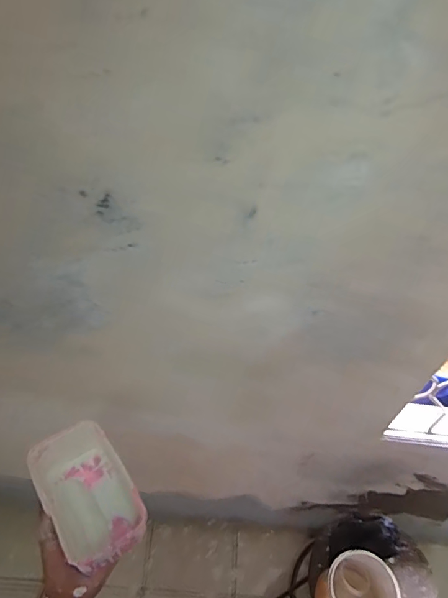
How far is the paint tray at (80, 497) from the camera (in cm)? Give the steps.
Edges: (58, 432), (118, 559)
Real span ≈ 20.1 cm
Span in pixels = √((118 − 58)² + (559 − 432)²) = 140 px
Focal length ≈ 450 px
Distance from the camera = focal length × real span ÷ span in pixels = 450 × 20.1 ÷ 140 = 64.6 cm
